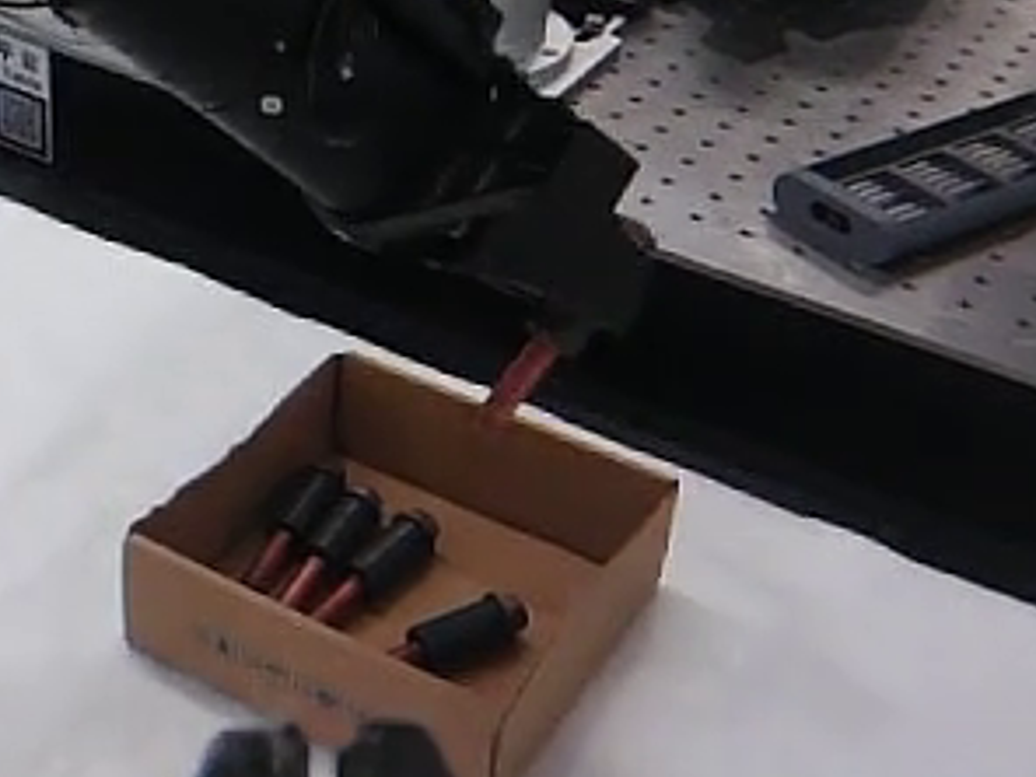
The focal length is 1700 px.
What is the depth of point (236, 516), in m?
0.64
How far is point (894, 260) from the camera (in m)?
0.75
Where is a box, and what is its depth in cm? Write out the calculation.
Location: (554, 523)
Opposite edges: (195, 481), (603, 656)
Size in pixels = √((603 - 195)² + (656 - 481)²) = 444 px
True size ≈ 15.8 cm
Depth = focal length × true size / size in pixels = 1700 × 15.8 / 444 = 60.5 cm
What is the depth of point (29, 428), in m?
0.71
